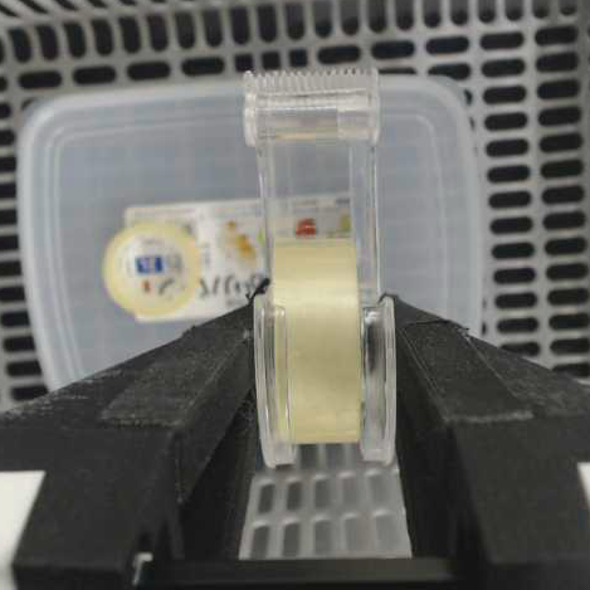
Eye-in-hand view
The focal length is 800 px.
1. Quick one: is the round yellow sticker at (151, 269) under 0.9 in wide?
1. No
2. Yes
1
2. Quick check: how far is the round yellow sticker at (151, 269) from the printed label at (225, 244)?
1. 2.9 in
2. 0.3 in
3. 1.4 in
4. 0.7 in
3
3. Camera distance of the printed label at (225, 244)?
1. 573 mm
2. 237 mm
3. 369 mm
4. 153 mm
3
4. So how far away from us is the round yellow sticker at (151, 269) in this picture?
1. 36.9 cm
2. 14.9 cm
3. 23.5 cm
1
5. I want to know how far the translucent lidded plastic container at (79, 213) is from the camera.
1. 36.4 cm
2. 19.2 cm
1
